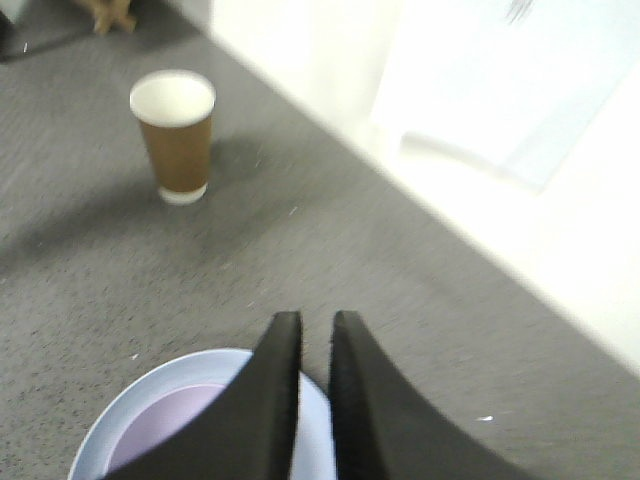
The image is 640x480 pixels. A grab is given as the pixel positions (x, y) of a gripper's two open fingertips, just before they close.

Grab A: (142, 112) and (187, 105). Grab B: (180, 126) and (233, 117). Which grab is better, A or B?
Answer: B

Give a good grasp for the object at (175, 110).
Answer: [[133, 137], [217, 132]]

